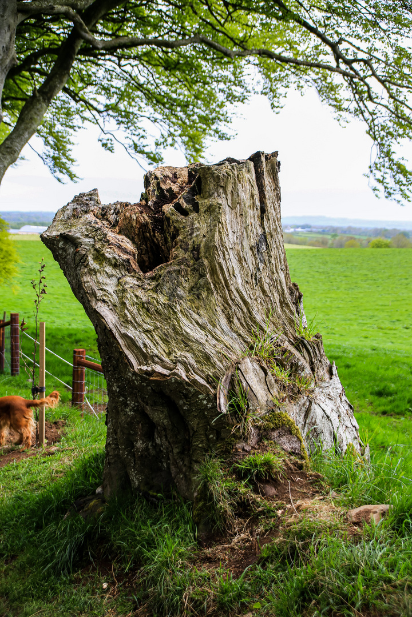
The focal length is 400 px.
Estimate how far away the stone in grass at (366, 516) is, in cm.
241.6
